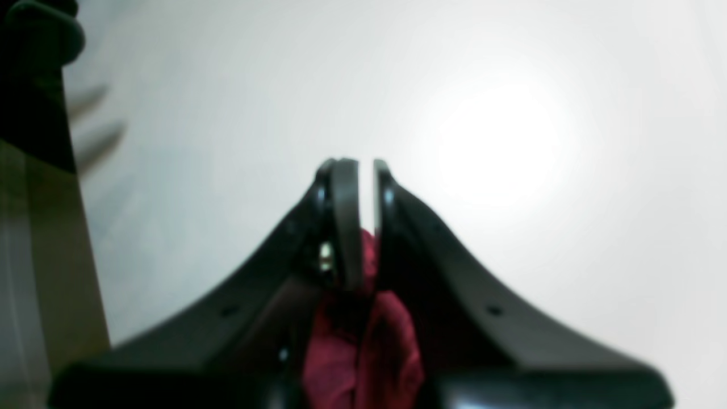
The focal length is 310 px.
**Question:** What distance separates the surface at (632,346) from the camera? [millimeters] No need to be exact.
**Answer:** 148 millimetres

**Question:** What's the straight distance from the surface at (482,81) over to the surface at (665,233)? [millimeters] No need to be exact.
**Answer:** 124 millimetres

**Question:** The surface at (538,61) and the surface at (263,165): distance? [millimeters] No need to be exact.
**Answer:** 179 millimetres

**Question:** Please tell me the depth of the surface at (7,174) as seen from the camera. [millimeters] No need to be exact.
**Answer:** 1307 millimetres

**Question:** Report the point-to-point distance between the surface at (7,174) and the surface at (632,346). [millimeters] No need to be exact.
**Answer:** 2037 millimetres

